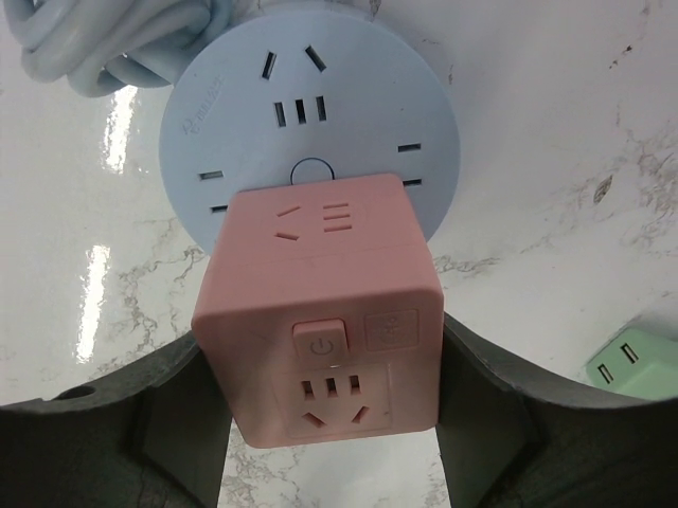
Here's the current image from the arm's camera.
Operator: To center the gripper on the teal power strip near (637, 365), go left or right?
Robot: right
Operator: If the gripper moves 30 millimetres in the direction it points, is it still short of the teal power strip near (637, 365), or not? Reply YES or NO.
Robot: NO.
